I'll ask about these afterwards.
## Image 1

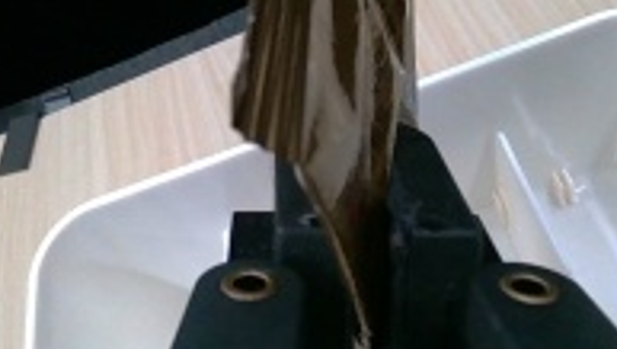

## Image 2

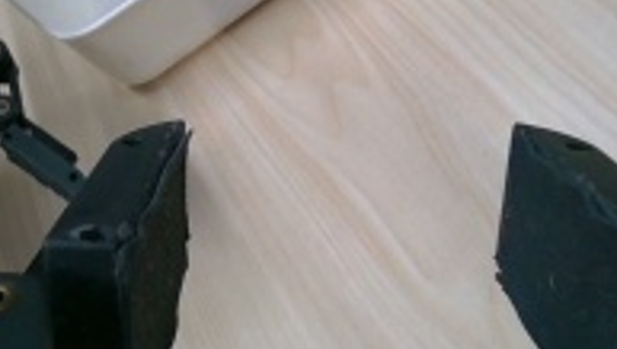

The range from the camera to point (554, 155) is 0.090 metres.
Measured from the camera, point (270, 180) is 0.276 metres away.
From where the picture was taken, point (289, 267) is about 0.254 metres away.
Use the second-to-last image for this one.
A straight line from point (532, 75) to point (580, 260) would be 0.083 metres long.
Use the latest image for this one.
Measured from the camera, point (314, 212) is 0.261 metres away.
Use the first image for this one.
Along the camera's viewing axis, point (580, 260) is 0.280 metres out.
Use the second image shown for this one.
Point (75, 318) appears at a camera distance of 0.071 metres.
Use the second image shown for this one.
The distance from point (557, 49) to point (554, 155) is 0.180 metres.
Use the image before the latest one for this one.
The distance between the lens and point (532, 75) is 0.242 metres.
